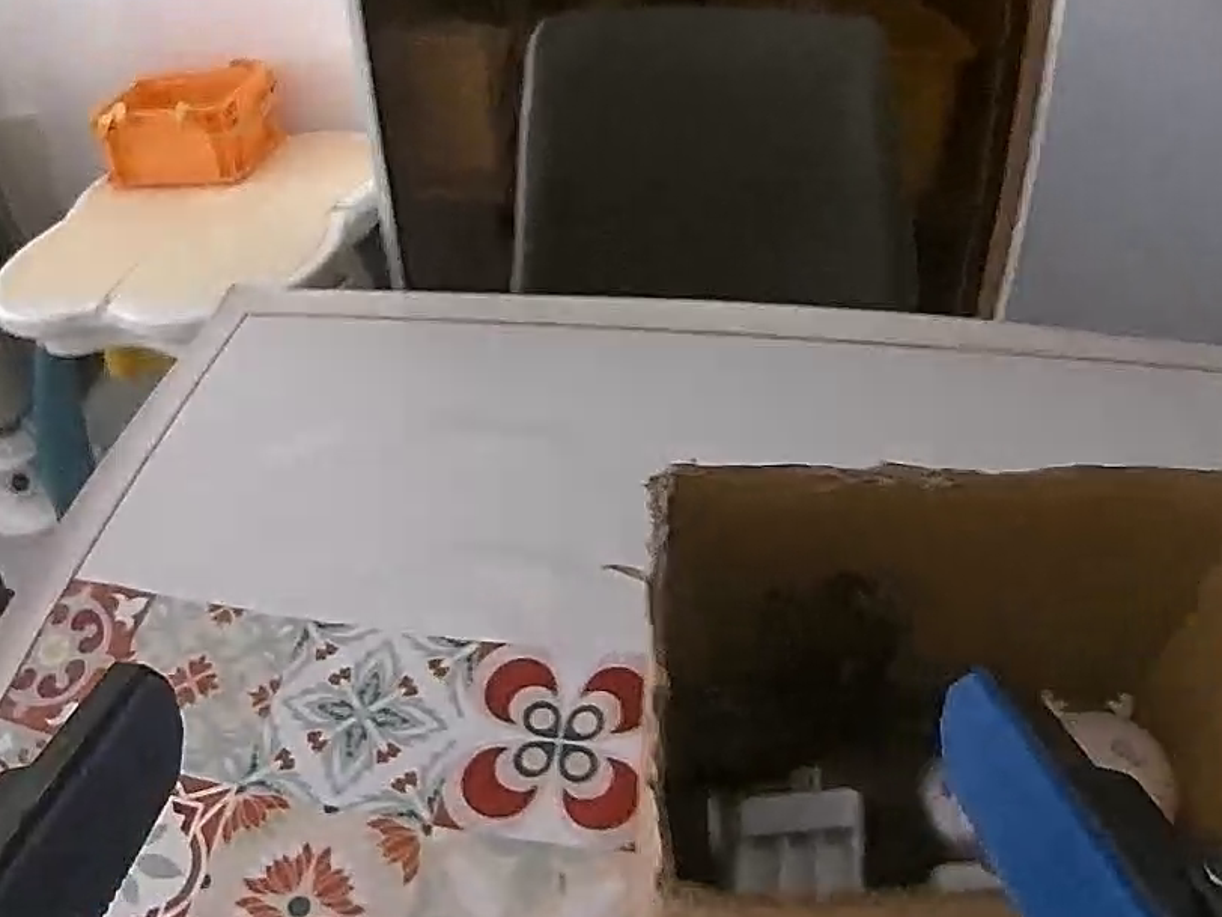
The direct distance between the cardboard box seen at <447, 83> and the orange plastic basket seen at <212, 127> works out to 439 mm.
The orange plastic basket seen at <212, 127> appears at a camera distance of 1354 mm.
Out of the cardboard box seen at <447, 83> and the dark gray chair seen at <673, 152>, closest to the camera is the dark gray chair.
